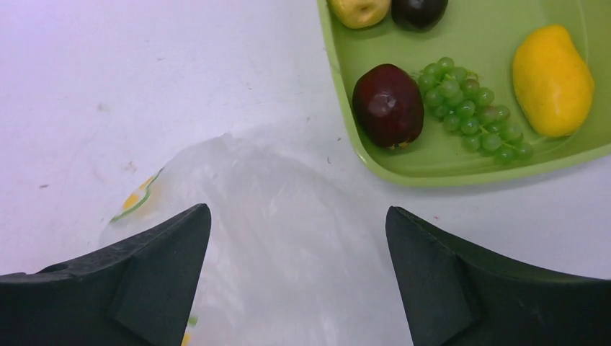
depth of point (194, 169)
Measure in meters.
0.259
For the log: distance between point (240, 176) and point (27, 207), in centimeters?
35.0
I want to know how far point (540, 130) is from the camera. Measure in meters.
0.325
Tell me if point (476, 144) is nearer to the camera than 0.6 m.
Yes
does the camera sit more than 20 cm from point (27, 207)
Yes
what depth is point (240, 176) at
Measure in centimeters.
26.3
